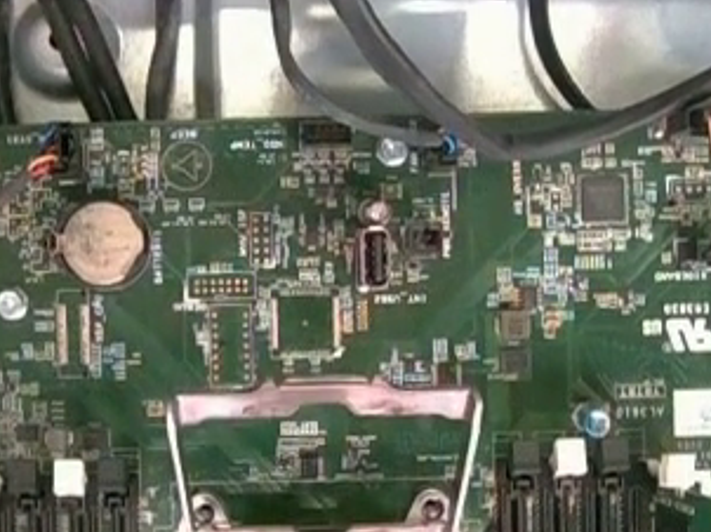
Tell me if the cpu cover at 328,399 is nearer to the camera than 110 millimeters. No.
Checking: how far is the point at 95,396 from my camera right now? Relative to the camera, the point at 95,396 sits at a depth of 225 millimeters.
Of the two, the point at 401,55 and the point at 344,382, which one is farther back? When the point at 401,55 and the point at 344,382 are compared by camera distance, the farther is the point at 344,382.
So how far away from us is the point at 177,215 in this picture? The depth of the point at 177,215 is 228 millimeters.
